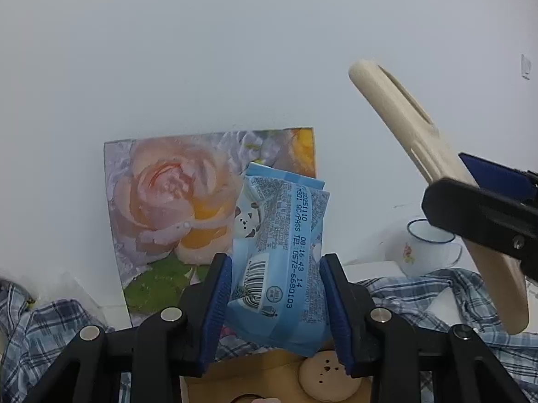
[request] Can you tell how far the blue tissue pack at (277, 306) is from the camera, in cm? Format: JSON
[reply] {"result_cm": 8.8}
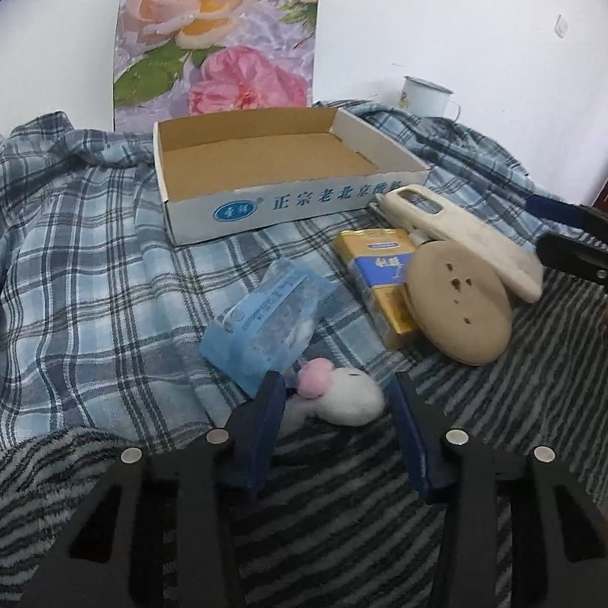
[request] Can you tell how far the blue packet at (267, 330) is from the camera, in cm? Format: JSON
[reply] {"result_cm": 13.1}
